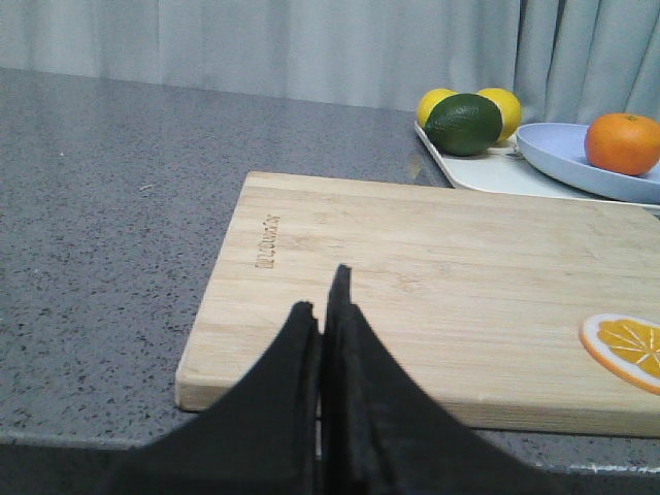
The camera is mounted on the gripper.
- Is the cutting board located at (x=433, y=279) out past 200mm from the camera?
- yep
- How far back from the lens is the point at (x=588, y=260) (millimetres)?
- It's 323mm away.
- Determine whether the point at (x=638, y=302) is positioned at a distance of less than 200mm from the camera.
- nope
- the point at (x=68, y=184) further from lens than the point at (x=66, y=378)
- yep
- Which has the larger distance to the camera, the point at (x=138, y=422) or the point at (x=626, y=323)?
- The point at (x=626, y=323), it's more distant.
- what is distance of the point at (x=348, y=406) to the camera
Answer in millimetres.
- Maybe 82mm.
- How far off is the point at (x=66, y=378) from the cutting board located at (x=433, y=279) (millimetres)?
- The distance is about 182mm.
